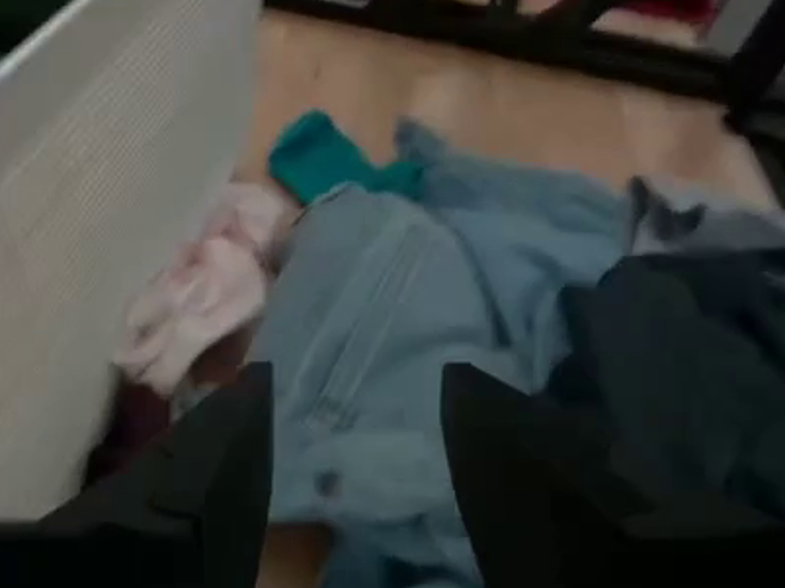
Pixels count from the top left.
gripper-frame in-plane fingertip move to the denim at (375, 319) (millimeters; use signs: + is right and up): 24, -64
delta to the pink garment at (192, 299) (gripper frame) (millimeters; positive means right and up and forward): -66, -58, 195
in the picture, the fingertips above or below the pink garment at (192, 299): below
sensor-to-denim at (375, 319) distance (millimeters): 306
